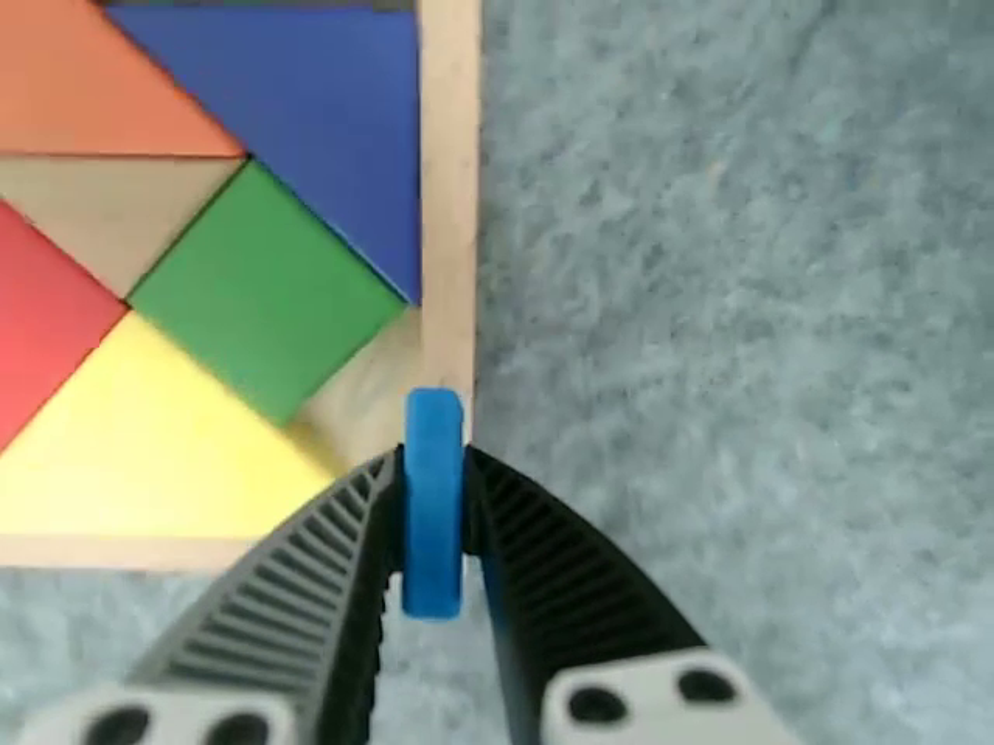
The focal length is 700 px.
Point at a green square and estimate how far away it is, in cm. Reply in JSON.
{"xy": [266, 297], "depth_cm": 12.4}
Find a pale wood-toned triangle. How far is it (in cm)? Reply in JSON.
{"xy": [109, 210], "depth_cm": 11.9}
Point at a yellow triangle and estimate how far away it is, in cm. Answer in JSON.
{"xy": [142, 450], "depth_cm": 13.8}
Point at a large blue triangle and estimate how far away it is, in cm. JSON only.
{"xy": [312, 109], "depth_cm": 11.2}
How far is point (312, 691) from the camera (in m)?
0.075
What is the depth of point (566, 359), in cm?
13.7
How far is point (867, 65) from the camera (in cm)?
11.6
